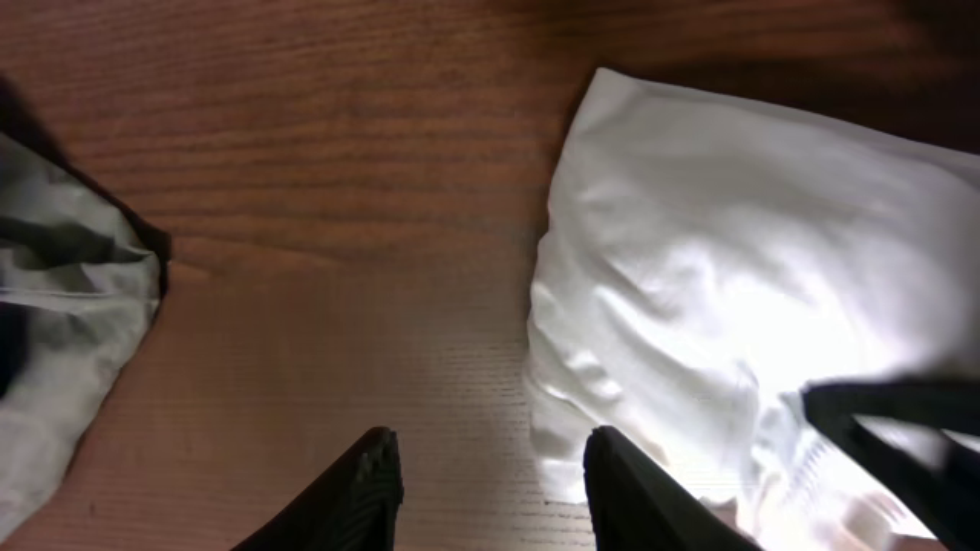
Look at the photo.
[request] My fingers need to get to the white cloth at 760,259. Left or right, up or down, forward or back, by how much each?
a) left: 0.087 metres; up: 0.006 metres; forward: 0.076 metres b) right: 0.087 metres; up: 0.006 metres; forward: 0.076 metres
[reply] b) right: 0.087 metres; up: 0.006 metres; forward: 0.076 metres
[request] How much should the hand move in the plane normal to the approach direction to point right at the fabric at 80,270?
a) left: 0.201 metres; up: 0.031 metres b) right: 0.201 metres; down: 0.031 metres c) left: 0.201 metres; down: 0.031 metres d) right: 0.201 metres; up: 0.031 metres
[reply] c) left: 0.201 metres; down: 0.031 metres
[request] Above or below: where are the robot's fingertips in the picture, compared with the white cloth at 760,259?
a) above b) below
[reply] b) below
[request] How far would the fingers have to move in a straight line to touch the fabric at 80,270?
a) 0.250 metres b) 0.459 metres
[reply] a) 0.250 metres
